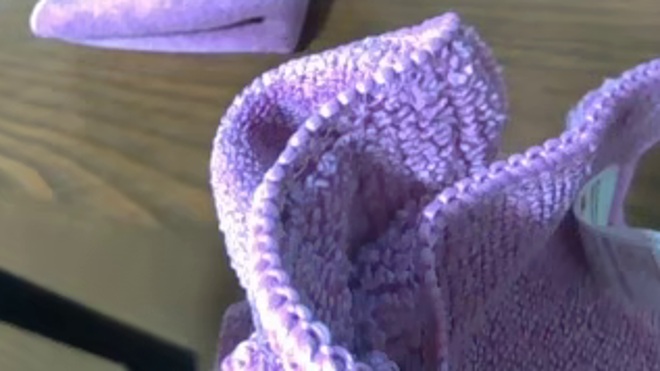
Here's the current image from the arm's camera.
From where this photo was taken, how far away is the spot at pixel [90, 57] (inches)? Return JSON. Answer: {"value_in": 14.3}
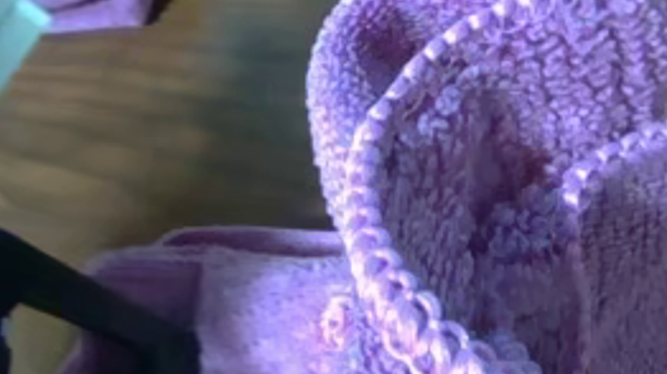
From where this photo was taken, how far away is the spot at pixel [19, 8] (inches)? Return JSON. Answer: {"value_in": 8.6}
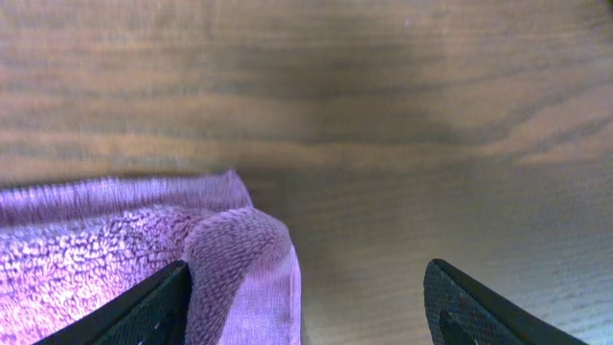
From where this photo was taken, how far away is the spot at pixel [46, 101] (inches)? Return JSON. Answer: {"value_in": 5.8}
